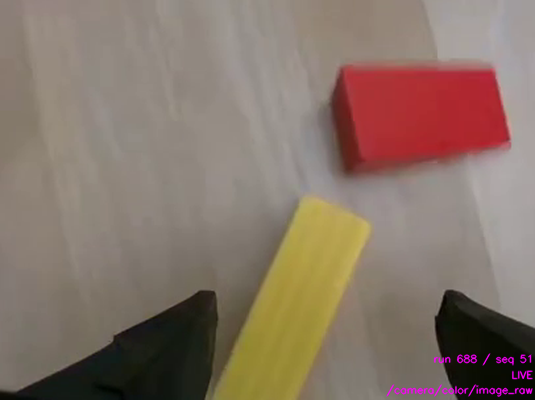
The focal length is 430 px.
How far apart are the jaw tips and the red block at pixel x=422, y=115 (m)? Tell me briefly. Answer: My estimate: 0.068 m.
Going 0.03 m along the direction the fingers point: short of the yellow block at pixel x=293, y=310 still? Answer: nope
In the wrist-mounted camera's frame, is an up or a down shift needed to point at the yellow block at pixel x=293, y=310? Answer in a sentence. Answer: I'd say down.
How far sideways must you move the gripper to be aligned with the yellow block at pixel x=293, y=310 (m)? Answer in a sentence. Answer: That's 0.011 m left.
